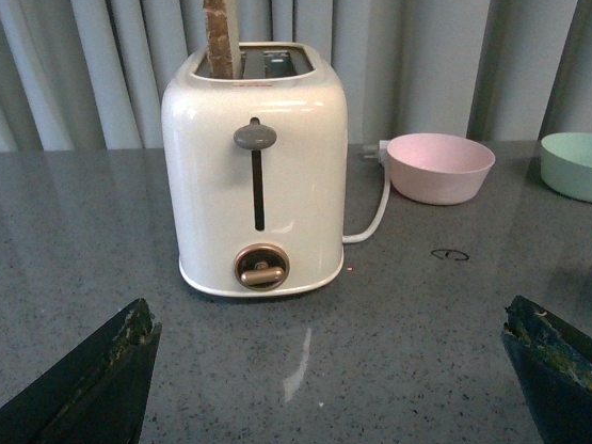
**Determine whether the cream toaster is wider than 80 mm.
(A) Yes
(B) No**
(A) Yes

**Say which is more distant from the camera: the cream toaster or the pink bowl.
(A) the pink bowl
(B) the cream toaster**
(A) the pink bowl

